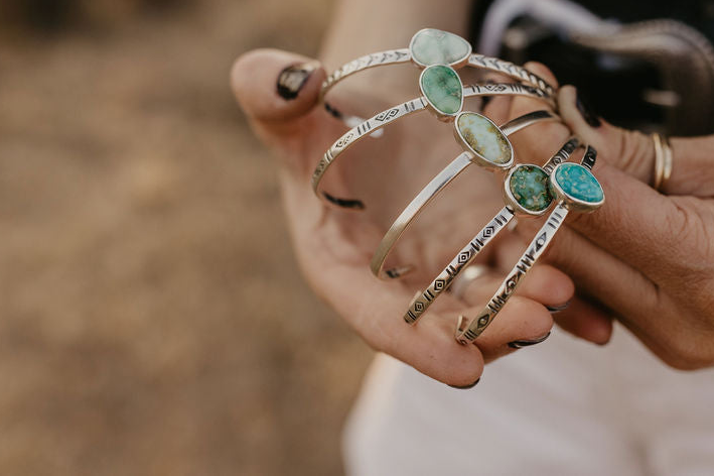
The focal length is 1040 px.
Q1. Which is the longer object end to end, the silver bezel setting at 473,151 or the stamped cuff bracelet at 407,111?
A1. The stamped cuff bracelet.

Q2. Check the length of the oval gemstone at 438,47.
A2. 0.017 m.

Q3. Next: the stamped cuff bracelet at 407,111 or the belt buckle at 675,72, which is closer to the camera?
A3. The stamped cuff bracelet.

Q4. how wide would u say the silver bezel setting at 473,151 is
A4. 0.011 m.

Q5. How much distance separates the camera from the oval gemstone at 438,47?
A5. 0.278 m.

